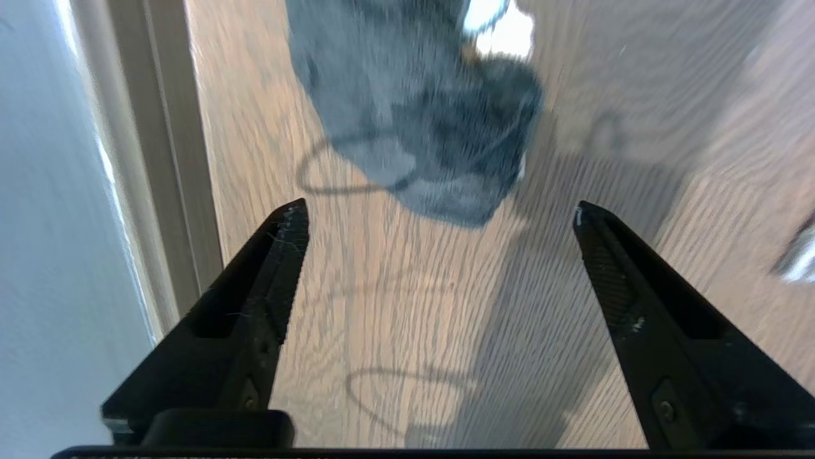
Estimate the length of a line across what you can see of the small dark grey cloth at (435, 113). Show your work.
Physical size ≈ 12.5 cm
Edges: (318, 113), (537, 113)
Size in pixels = 537 - 318 = 219 px
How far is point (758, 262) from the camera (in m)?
0.26
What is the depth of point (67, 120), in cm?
22.0
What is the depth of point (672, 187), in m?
0.25
